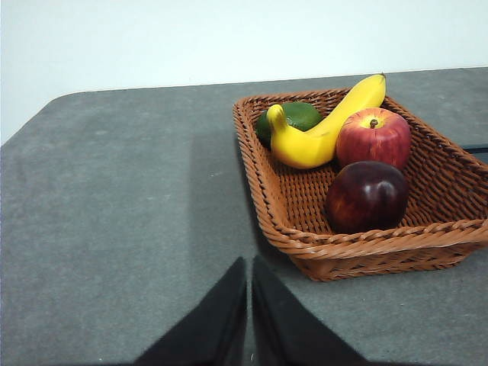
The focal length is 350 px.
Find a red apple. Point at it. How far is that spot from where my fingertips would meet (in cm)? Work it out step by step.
Where the fingertips would meet: at (252, 266), depth ≈ 12.3 cm
Red apple: at (375, 133), depth ≈ 32.5 cm
Forward = object depth - fingertip depth = 32.5 - 12.3 = 20.2 cm
Right of the fingertips ≈ 11.7 cm
Down from the fingertips ≈ -7.6 cm
Total distance = sqrt(forward^2 + right^2 + down^2) = sqrt(20.2^2 + 11.7^2 + (-7.6)^2) = 24.5 cm
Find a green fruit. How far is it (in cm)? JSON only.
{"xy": [302, 114], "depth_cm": 40.0}
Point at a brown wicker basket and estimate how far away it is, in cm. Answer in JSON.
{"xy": [443, 226], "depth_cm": 23.8}
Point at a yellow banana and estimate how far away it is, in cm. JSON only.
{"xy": [302, 150], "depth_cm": 35.1}
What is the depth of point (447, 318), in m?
0.237
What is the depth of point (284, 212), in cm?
32.1
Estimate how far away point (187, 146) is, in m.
0.470
